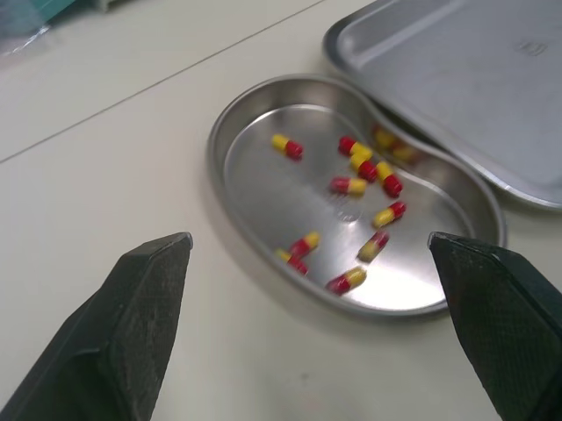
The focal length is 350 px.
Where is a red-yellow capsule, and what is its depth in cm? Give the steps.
Pixel: (375, 245)
Edges: (362, 260), (386, 232)
Span in pixels = √((386 - 362)² + (260 - 232)²) = 37 px
Real span ≈ 2.0 cm
Depth = focal length · real span / span in pixels = 350 · 2.0 / 37 = 18.9 cm
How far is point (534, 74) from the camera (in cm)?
25.4
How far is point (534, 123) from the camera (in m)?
0.227
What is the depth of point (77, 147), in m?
0.237
